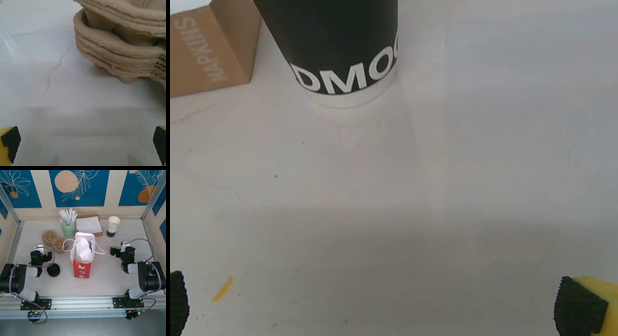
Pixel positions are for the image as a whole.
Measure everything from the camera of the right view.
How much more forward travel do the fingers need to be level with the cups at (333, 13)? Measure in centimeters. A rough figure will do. 11cm
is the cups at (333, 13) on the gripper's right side nope
